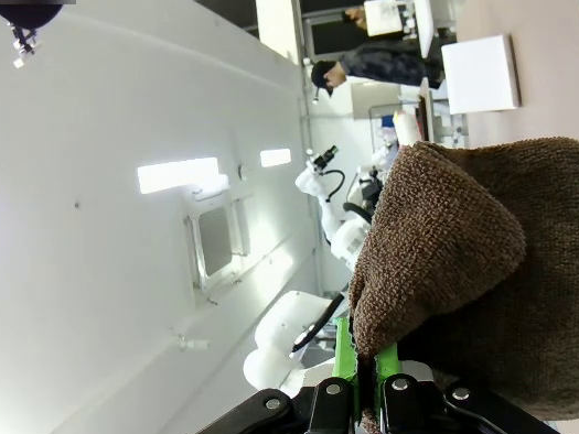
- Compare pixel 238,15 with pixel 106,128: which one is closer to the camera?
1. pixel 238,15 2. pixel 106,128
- 2
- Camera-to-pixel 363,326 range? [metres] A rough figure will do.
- 0.1 m
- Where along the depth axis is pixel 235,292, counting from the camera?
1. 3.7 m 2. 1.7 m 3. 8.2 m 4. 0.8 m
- 1
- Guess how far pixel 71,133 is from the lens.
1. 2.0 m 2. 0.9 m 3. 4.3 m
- 1
